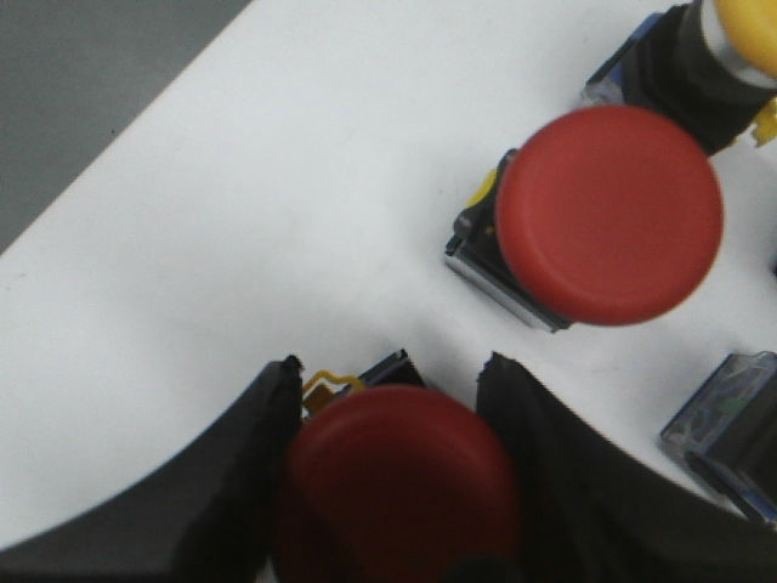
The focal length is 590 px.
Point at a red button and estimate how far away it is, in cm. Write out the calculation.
Pixel: (611, 207)
Edge pixels: (497, 214), (721, 214)
Size in the image = 721 − 497 = 224 px
Real size ≈ 3.8 cm
Depth = focal length × real size / size in the image = 590 × 3.8 / 224 = 10.0 cm
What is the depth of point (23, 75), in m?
0.97
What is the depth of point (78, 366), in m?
0.17
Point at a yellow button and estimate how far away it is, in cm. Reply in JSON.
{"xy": [748, 21], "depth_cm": 10.4}
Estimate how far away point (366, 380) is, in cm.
16.4
